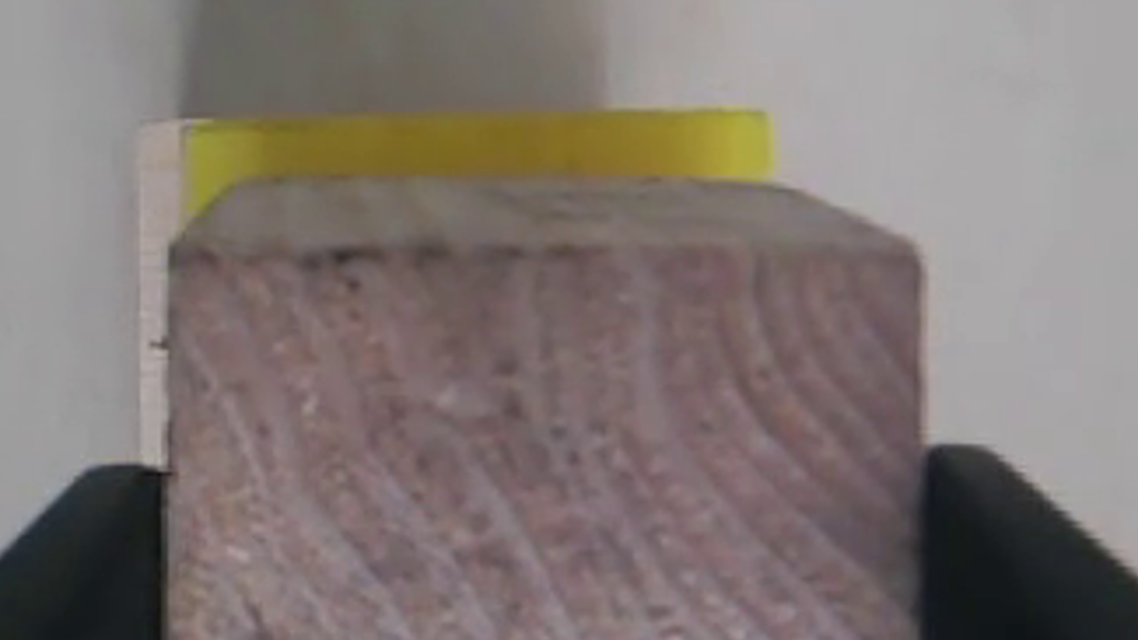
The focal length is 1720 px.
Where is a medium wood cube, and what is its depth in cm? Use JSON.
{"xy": [470, 568], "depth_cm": 10.4}
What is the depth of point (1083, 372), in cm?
32.5
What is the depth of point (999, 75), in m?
0.330
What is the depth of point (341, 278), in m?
0.102
